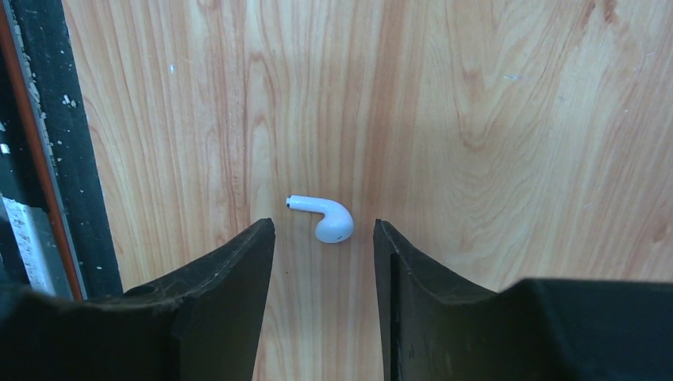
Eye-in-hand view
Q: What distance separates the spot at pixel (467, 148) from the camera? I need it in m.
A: Around 0.146 m
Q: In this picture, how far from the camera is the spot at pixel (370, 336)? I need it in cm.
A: Around 18.3 cm
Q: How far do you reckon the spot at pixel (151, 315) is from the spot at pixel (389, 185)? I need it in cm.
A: Around 11.6 cm
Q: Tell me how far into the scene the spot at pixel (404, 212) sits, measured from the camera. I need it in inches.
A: Around 6.2 in
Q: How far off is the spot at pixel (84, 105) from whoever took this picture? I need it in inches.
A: Around 5.6 in
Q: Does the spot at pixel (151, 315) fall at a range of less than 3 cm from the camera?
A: Nope
